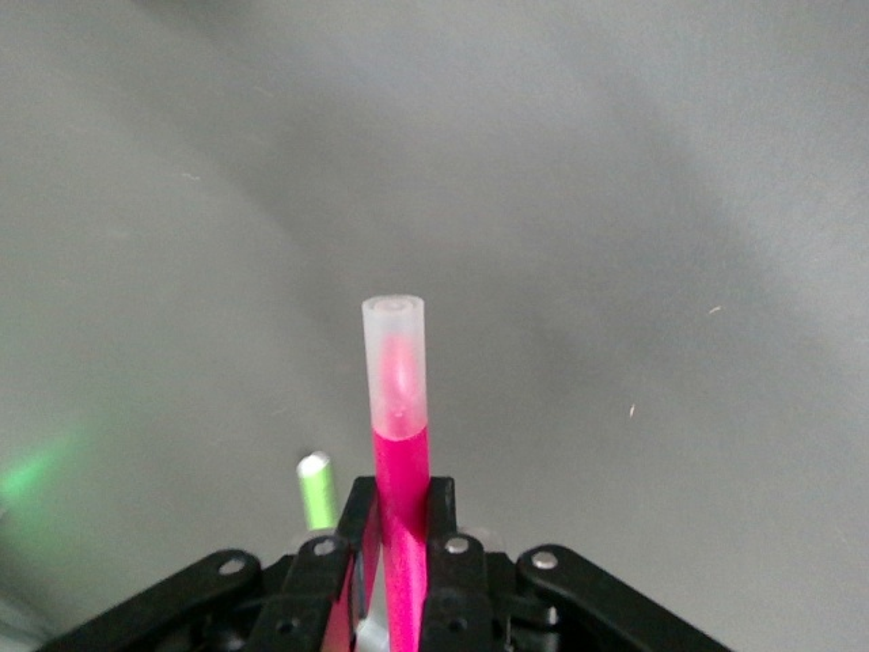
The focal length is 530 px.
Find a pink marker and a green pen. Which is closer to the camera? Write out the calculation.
Pink marker: at (399, 435), depth ≈ 14.4 cm
Green pen: at (314, 489), depth ≈ 38.6 cm
Comparison: 14.4 < 38.6
Closer: pink marker
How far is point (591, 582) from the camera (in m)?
0.103
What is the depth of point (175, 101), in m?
0.267
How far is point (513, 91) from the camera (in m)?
0.229
